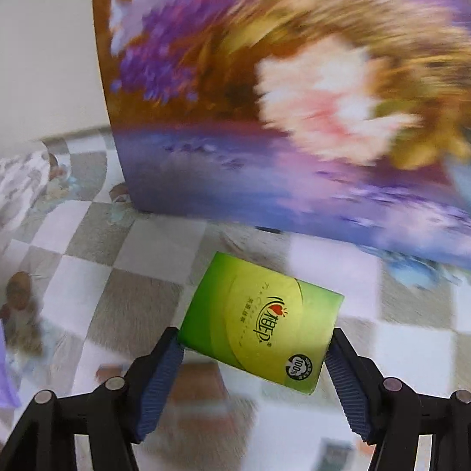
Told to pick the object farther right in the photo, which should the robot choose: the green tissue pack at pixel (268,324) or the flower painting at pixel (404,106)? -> the flower painting
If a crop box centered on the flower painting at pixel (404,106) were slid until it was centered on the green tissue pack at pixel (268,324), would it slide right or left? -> left
